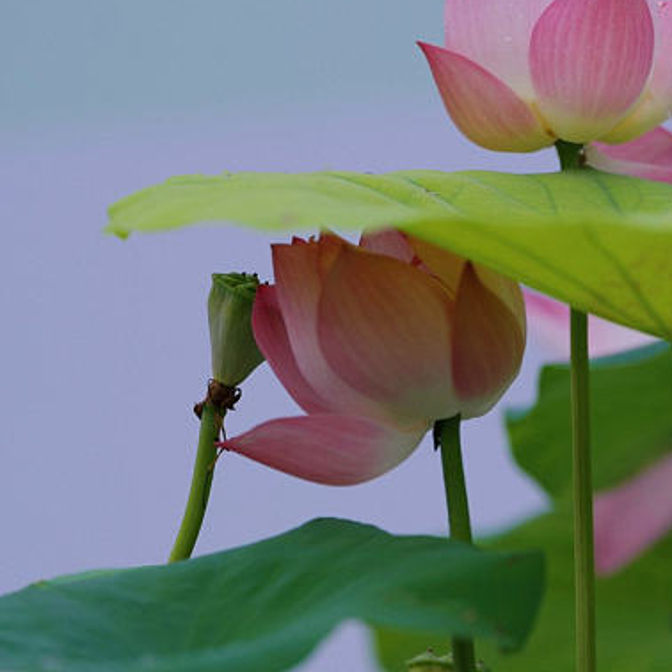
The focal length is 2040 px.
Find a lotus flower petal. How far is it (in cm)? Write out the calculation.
Pixel: (328, 447)
Edge pixels: (219, 443), (415, 447)
Size in the image = √((415 - 219)² + (447 - 443)²) = 196 px
True size ≈ 10.4 cm
Depth = focal length · true size / size in the image = 2040 · 10.4 / 196 = 108.2 cm
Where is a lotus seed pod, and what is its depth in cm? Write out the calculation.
Pixel: (233, 328)
Edge pixels: (232, 271), (233, 384)
Size in the image = √((233 - 232)² + (384 - 271)²) = 113 px
True size ≈ 6.4 cm
Depth = focal length · true size / size in the image = 2040 · 6.4 / 113 = 115.5 cm
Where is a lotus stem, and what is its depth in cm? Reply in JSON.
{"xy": [187, 521], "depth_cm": 113.7}
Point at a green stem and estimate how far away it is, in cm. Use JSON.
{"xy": [585, 512], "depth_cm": 110.2}
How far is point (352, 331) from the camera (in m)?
1.05
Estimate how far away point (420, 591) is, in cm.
98.1
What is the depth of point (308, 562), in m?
1.08
